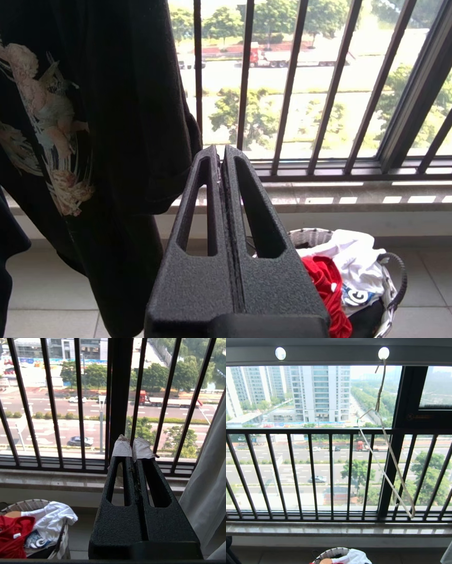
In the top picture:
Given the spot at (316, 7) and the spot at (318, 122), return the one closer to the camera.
spot at (316, 7)

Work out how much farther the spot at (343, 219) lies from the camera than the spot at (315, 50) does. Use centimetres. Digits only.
32

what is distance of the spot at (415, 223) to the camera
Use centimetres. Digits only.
128

